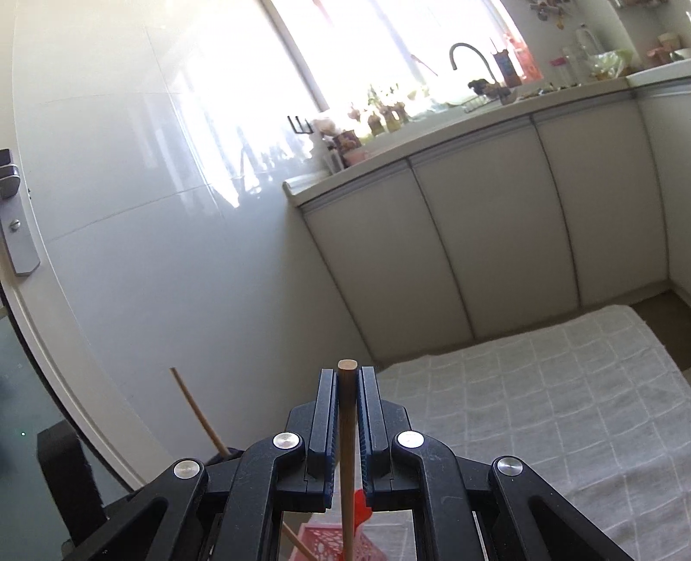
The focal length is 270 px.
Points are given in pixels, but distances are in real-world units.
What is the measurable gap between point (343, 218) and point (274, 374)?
20.33 inches

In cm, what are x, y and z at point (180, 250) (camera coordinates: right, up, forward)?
(-33.2, 7.3, 54.0)

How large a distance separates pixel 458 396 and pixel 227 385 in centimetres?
44.5

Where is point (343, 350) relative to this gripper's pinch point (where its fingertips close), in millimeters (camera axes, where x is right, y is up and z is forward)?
(-12, -172, 849)

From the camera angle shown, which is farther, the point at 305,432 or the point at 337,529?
the point at 337,529

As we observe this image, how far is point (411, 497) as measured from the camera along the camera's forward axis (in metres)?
0.06

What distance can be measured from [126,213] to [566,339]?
0.84m

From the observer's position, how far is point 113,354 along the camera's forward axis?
0.37 m

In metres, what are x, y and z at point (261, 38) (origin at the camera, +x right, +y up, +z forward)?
(-0.388, 1.126, 1.003)

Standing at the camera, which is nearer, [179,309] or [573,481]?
[573,481]

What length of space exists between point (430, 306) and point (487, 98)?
901mm

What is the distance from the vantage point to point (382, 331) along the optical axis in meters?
1.08

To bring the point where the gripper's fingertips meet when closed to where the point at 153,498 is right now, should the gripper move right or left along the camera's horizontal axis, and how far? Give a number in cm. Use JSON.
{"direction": "left", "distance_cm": 4.4}

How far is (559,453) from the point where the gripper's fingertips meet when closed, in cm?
36.9

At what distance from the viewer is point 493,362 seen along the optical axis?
0.51 meters

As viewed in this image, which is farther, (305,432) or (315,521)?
(315,521)

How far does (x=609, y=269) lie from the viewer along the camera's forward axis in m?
0.75

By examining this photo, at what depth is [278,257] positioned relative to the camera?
811 millimetres

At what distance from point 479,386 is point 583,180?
0.73 m

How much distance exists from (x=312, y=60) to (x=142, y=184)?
49.66 inches

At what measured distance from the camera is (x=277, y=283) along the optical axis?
0.78 m

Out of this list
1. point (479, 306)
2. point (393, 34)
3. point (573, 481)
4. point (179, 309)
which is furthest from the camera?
point (393, 34)

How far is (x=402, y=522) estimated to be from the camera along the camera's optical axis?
30.5cm

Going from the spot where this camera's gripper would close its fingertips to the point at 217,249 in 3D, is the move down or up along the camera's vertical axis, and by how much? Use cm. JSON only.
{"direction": "up", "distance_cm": 11.9}

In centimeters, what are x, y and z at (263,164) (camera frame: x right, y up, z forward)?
(-25.1, 36.6, 83.9)

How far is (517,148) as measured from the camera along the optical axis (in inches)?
28.11

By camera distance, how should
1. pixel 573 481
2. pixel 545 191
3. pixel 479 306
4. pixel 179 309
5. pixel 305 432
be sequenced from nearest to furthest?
pixel 305 432 < pixel 573 481 < pixel 179 309 < pixel 545 191 < pixel 479 306
